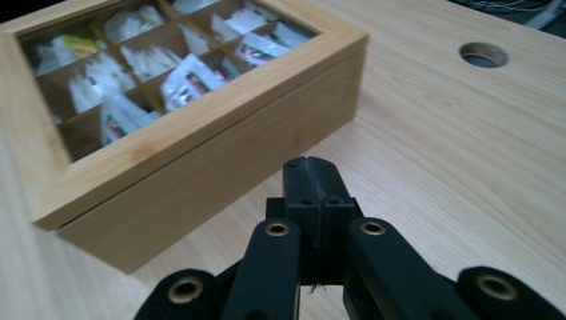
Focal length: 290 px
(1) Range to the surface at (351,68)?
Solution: That's 223 millimeters.
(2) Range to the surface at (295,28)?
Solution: That's 238 millimeters.
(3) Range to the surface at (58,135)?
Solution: That's 167 millimeters.
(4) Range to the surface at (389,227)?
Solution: That's 71 millimeters.
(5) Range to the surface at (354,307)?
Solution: That's 70 millimeters.
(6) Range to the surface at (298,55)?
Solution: That's 198 millimeters.
